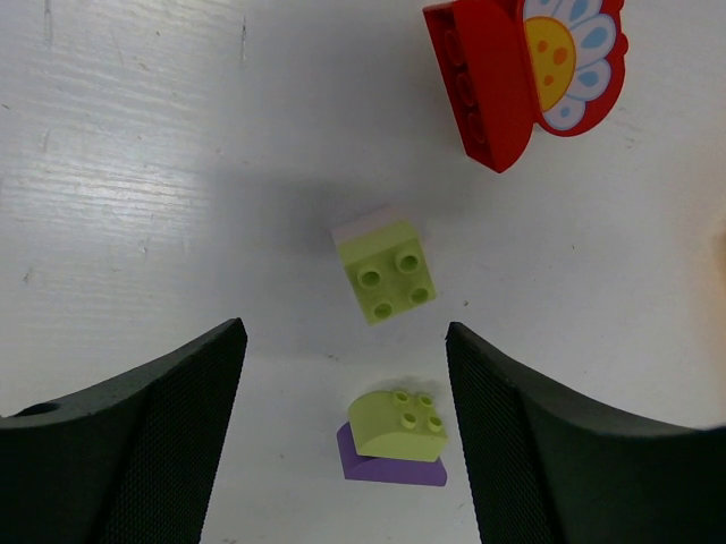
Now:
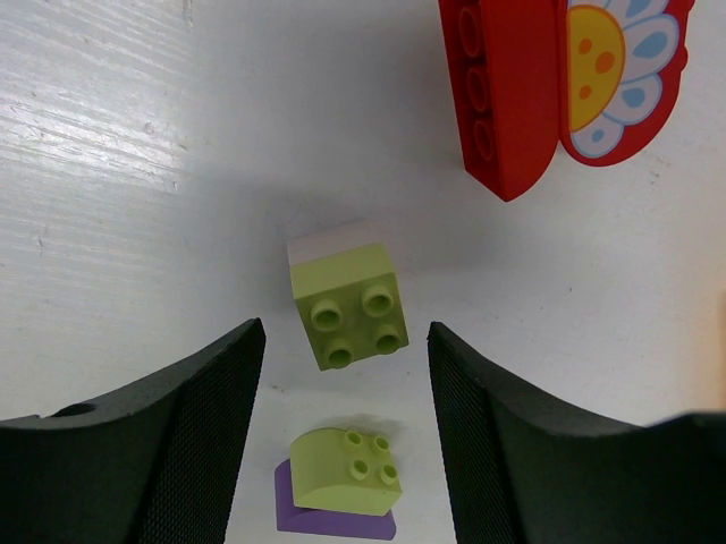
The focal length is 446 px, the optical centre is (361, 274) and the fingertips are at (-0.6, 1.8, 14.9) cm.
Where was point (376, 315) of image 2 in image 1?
[408, 273]
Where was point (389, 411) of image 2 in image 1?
[430, 372]
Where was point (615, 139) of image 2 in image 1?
[580, 113]
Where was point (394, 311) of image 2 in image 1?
[421, 268]
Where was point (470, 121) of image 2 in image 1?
[464, 115]
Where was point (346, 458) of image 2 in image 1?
[396, 412]
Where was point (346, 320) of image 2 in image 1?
[385, 279]
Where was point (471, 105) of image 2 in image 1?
[463, 102]
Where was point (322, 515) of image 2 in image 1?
[381, 462]
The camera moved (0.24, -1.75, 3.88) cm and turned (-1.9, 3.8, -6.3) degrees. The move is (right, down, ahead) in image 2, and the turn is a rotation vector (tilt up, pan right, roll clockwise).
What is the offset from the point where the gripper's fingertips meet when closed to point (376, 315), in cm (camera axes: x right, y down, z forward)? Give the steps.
In image 1: (408, 273)
Lens distortion: small
Corrected for the turn = (408, 273) rotated by (1.9, -3.8, 6.3) degrees = (379, 262)
Parallax in y = 262 - 315 = -53 px
Pixels from centre = 262 - 274 = -12 px
Depth = (focal length · move down - pixels from centre · move ahead) / parallax = (446 · (-1.75) - (-12) · 3.88) / (-53) = (-780.5 - (-46.56)) / (-53) = -733.94 / (-53) = 13.8 cm
Right of the camera = (x - centre x) · depth / focal length = (376 - 361) · 13.8 / 446 = 0.5 cm
Down from the camera = (y - centre y) · depth / focal length = (315 - 274) · 13.8 / 446 = 1.3 cm
Offset = (right, down, depth) - fingertips = (0.5, 1.3, 13.8) - (-0.6, 1.8, 14.9) = (1.1, -0.5, -1.1) cm
If I closed now, would that point be between the fingertips? maybe
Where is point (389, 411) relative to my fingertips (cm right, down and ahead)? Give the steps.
In image 1: (430, 372)
Lens distortion: small
Corrected for the turn = (430, 372) rotated by (1.9, -3.8, 6.3) degrees = (389, 361)
Parallax in y = 361 - 411 = -50 px
Pixels from centre = 361 - 274 = 87 px
Depth = (focal length · move down - pixels from centre · move ahead) / parallax = (446 · (-1.75) - 87 · 3.88) / (-50) = (-780.5 - 337.56) / (-50) = -1118.06 / (-50) = 22.4 cm
Right of the camera = (x - centre x) · depth / focal length = (389 - 361) · 22.4 / 446 = 1.4 cm
Down from the camera = (y - centre y) · depth / focal length = (411 - 274) · 22.4 / 446 = 6.9 cm
Offset = (right, down, depth) - fingertips = (1.4, 6.9, 22.4) - (-0.6, 1.8, 14.9) = (2.0, 5.1, 7.5) cm
If I closed now, would that point be between the fingertips? no
